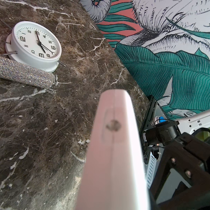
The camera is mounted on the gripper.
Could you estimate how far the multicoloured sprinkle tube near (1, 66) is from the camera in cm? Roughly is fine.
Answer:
25 centimeters.
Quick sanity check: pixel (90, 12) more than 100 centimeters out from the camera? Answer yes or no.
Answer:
No.
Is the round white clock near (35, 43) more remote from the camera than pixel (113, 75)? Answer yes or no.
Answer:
No.
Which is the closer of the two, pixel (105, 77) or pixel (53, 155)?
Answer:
Pixel (53, 155).
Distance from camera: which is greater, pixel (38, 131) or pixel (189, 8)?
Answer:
Pixel (189, 8).
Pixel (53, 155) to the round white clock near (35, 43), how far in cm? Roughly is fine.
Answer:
25 centimeters.
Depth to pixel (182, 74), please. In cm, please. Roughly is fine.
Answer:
58 centimeters.
